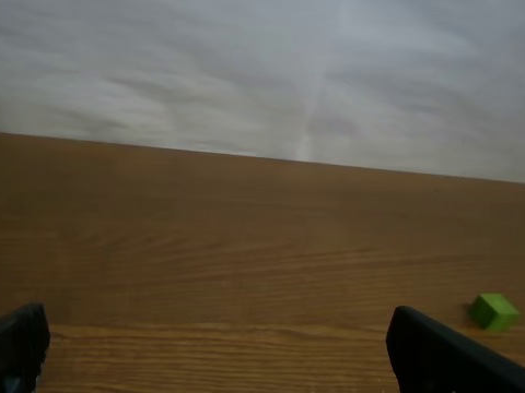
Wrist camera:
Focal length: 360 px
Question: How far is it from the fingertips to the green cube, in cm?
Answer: Around 38.9 cm

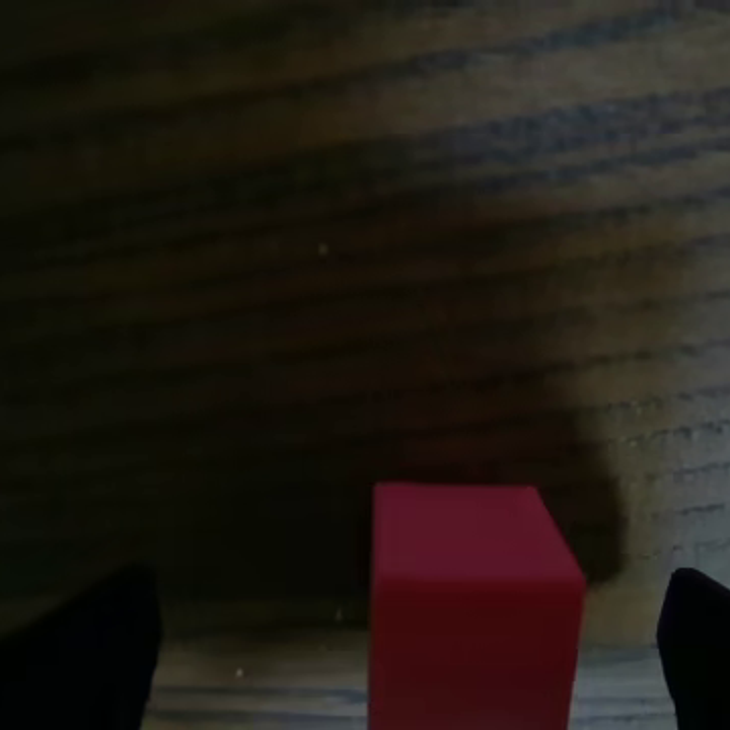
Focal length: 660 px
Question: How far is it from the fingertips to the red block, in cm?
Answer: Around 2.3 cm

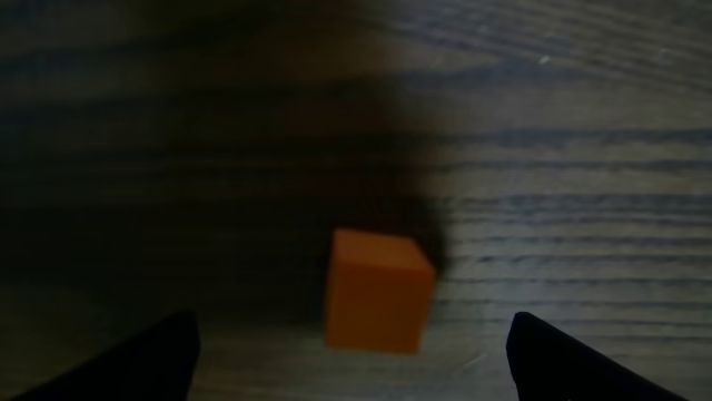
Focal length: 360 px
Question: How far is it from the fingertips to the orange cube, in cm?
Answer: Around 2.0 cm

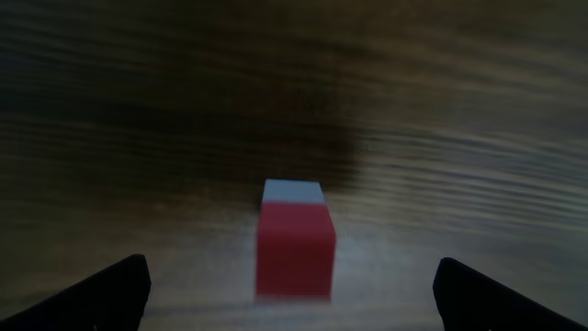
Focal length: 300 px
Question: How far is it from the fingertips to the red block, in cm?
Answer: Around 1.4 cm

